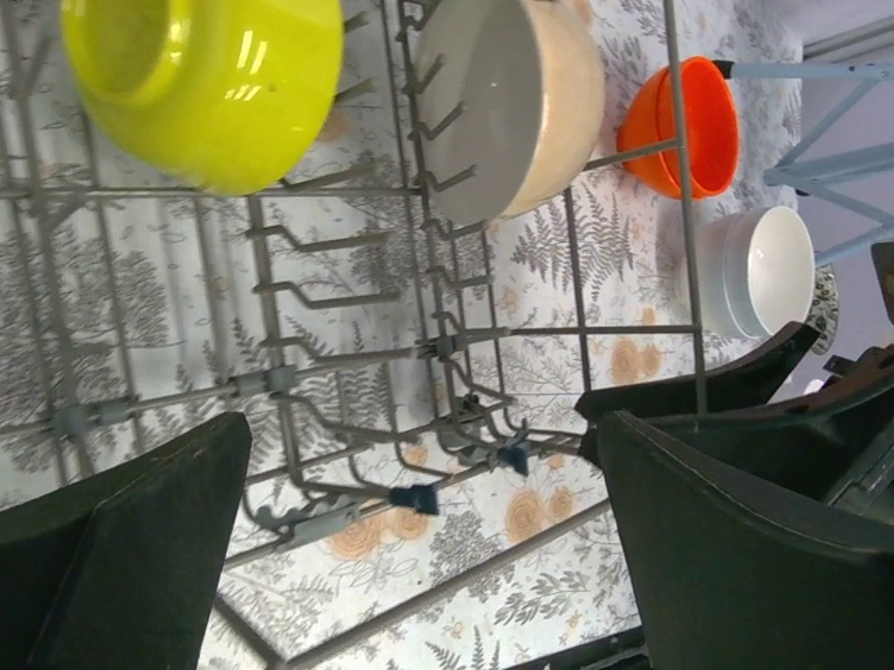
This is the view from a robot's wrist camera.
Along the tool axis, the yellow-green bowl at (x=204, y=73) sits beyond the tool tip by 108 mm.
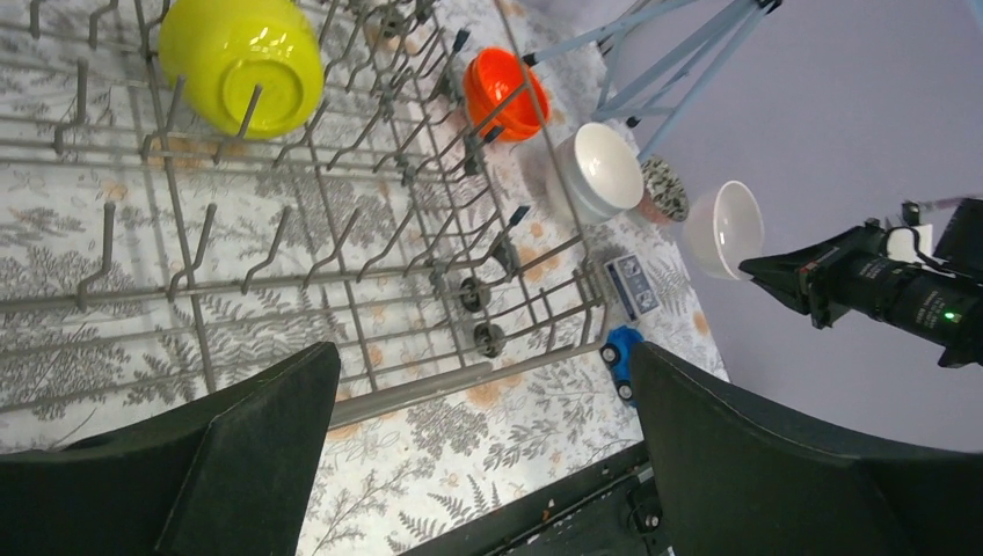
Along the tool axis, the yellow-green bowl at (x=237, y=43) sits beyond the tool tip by 248 mm.
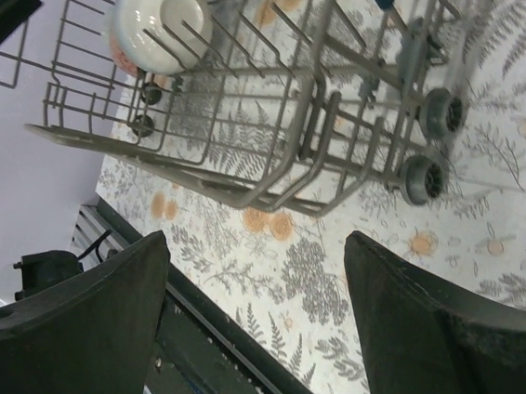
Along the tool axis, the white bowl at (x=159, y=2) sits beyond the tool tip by 345 mm.
